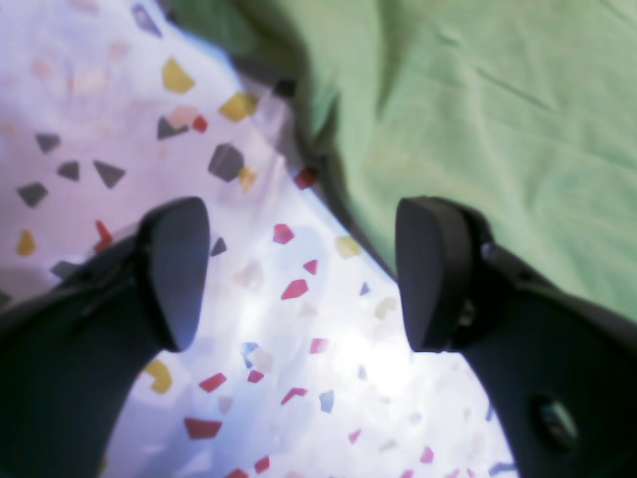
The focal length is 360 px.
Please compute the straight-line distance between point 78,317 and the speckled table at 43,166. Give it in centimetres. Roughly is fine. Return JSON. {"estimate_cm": 8}
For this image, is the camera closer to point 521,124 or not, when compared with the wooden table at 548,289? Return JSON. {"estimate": null}
